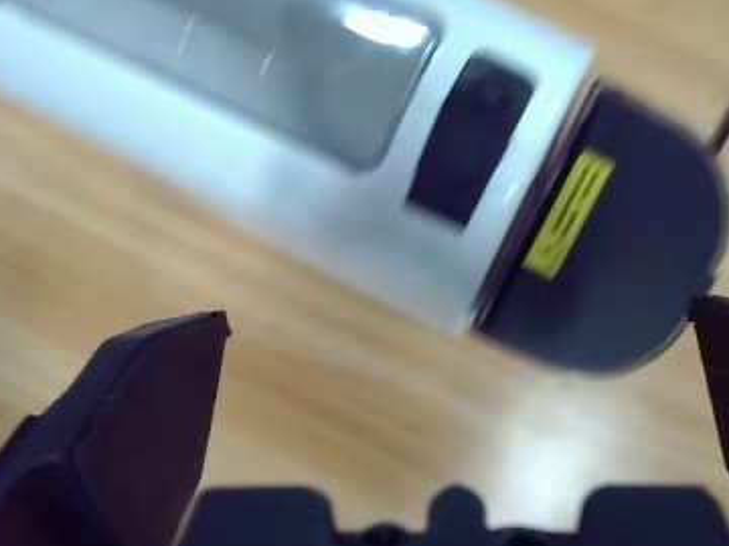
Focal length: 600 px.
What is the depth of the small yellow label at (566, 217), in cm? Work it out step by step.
True span ≈ 4.9 cm
Endpoints: (536, 274), (600, 155)
Span in the image = √((600 - 536)² + (274 - 155)²) = 135 px
Distance = focal length · true span / span in the image = 600 · 4.9 / 135 = 21.8 cm
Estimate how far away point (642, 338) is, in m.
0.219
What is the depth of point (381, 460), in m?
0.393
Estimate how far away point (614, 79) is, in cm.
38.0
